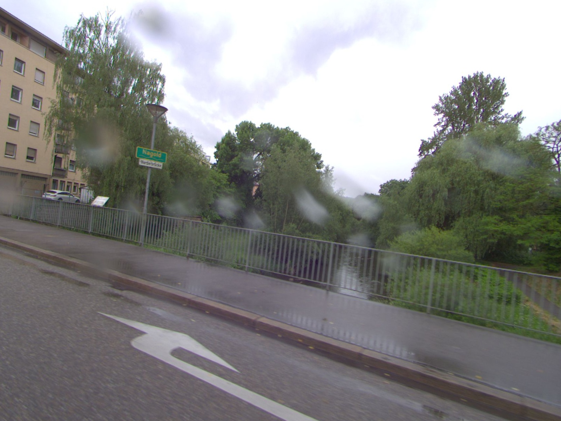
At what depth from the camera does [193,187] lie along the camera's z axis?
41.7 m

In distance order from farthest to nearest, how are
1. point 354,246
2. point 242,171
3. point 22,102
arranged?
point 242,171 → point 22,102 → point 354,246

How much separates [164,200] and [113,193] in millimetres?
6603

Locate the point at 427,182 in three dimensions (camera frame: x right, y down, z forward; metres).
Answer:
(19.92, -3.55, 47.74)

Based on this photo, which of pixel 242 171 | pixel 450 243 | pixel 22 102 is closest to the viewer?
pixel 450 243

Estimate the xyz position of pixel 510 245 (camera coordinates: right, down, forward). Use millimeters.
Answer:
(37248, 5460, 57121)

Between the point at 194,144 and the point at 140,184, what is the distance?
372 inches

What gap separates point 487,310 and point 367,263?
31.6 feet

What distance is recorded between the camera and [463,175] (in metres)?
45.8

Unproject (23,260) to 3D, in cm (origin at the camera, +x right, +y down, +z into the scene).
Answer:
(-545, 102, 715)

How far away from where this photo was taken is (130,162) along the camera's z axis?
98.3 feet

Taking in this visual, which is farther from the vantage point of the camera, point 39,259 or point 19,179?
point 19,179

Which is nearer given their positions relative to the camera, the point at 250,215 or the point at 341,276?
the point at 341,276

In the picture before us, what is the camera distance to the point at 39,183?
39.8 m

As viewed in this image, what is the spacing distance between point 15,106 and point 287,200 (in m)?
30.9

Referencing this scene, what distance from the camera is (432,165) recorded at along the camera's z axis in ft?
174

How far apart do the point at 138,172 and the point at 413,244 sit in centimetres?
2403

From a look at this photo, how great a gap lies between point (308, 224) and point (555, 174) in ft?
85.8

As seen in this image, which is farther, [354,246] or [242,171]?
[242,171]

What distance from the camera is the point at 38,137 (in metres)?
38.9

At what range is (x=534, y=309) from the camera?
27389 mm

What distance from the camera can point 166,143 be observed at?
3590cm

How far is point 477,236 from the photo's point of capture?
143 ft
